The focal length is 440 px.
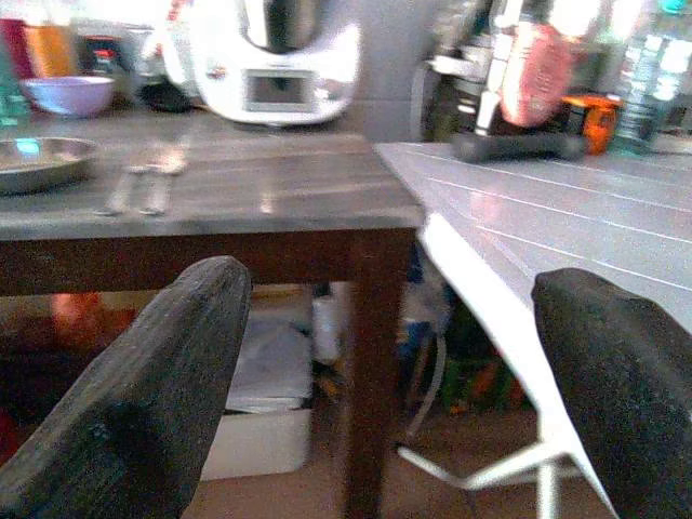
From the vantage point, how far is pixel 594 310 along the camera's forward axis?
0.259 feet

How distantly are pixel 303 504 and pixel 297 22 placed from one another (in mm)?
915

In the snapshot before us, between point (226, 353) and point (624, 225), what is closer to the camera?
point (226, 353)

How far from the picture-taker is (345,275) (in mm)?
481

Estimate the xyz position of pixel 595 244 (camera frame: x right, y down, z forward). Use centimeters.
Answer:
(21.8, -0.9, 38.1)

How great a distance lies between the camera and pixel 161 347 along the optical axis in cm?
6.5

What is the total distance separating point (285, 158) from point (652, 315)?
55.6 cm

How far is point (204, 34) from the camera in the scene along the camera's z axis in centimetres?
75.4

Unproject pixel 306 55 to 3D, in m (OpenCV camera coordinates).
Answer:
(-0.068, -0.348, 0.763)

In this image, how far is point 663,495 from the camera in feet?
0.20

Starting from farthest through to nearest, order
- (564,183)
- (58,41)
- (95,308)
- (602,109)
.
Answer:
(95,308) > (58,41) > (602,109) > (564,183)

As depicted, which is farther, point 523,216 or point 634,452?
point 523,216

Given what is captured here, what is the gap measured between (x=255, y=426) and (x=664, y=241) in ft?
2.45

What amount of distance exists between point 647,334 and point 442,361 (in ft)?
3.03

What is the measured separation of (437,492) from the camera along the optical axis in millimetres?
906

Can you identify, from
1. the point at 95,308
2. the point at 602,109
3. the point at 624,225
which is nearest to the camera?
the point at 624,225

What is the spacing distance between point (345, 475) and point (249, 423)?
264 millimetres

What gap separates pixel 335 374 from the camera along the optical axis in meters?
0.98

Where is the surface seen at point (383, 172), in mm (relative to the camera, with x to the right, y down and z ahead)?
(48, -104, 554)

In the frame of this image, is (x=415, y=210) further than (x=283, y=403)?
No

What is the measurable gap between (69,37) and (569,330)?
1056mm

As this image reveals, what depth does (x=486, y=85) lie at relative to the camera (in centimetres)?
73.7

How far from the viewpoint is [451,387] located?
1002 mm
